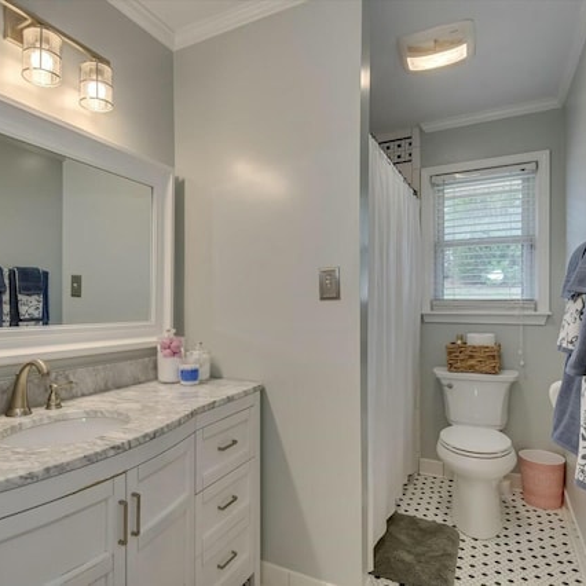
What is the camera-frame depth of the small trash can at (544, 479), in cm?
248.0
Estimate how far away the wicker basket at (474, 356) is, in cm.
273.8
